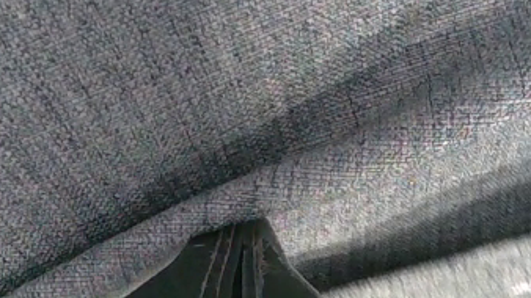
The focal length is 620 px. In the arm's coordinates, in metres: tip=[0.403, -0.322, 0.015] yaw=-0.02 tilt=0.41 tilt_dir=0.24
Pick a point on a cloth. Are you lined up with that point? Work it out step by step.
Cloth: at (424, 21)
Spot straight below the gripper: (243, 221)
Offset right in the image ≈ 0.043 m
Offset up in the image ≈ 0.045 m
Image right, in the arm's axes = (cos(yaw), sin(yaw)) = (cos(-0.02), sin(-0.02)) = (1.000, -0.020)
Image up, in the arm's axes = (-sin(yaw), cos(yaw)) = (0.020, 1.000)
Move = offset right × image right + offset up × image up = 0.043 × (1.000, -0.020) + 0.045 × (0.020, 1.000) = (0.044, 0.044) m
Goal = tip + move = (0.403, -0.322) + (0.044, 0.044) = (0.447, -0.278) m
Length of the move = √(0.044² + 0.044²) = 0.062 m
Lined up (within 0.02 m)? 0.062 ≥ 0.02, so no
